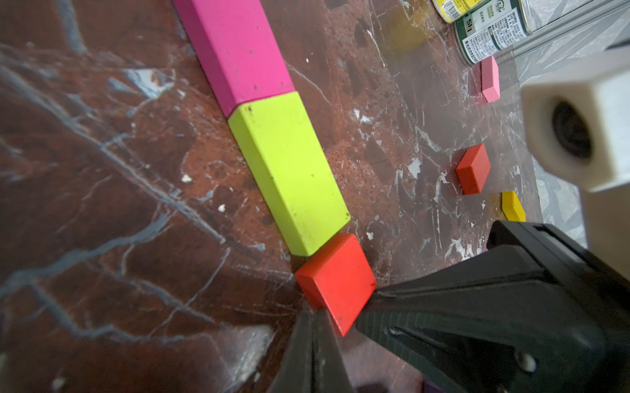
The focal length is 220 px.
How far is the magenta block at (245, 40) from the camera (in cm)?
8.7
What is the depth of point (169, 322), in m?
0.070
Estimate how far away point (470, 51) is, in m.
0.289
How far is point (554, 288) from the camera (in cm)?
8.2
